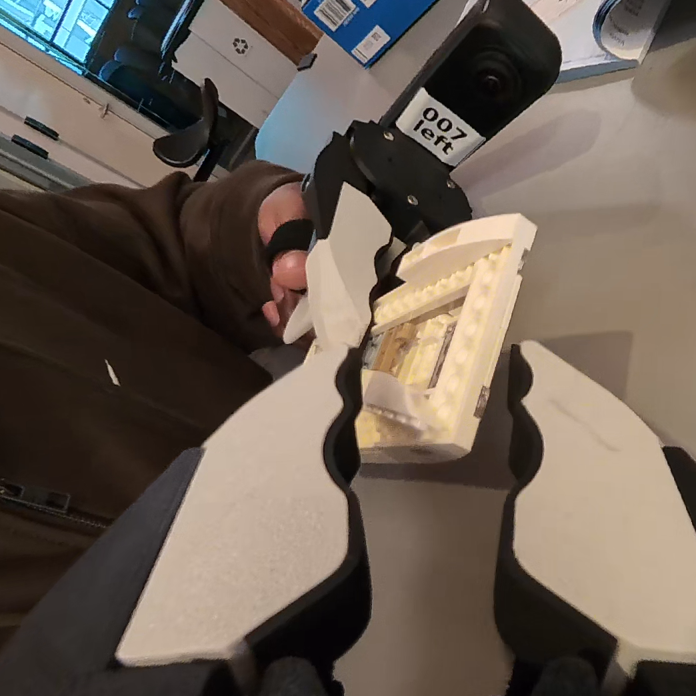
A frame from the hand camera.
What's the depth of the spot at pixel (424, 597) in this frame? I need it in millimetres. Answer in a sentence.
The range from the camera to the spot at pixel (424, 597) is 236 mm.
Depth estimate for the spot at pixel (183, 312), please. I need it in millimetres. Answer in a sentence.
The z-distance from the camera to the spot at pixel (183, 312) is 441 mm.
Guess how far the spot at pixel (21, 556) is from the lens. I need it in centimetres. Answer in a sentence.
The range from the camera to the spot at pixel (21, 556) is 26.4 cm.
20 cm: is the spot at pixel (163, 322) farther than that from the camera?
Yes
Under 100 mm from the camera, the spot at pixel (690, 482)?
Yes
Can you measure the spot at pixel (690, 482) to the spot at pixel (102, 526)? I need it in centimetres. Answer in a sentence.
From the spot at pixel (690, 482) to the spot at pixel (102, 526) it is 28.8 cm.
